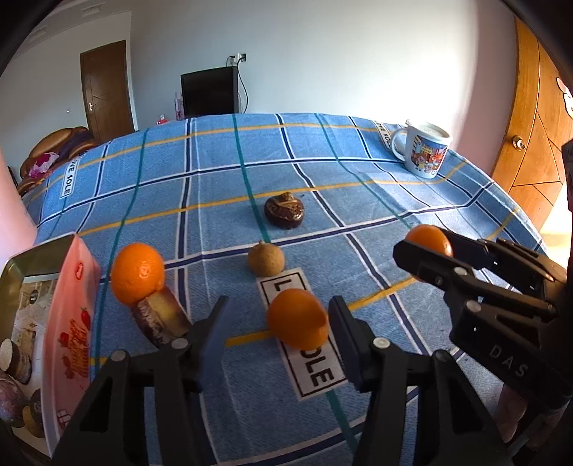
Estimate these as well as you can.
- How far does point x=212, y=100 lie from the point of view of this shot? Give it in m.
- 1.365 m
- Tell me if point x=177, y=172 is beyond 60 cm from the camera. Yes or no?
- no
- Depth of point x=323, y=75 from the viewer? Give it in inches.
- 38.1 in
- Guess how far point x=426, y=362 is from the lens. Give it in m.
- 0.062 m
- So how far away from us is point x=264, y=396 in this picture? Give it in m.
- 0.104 m
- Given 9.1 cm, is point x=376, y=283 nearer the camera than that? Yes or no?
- no
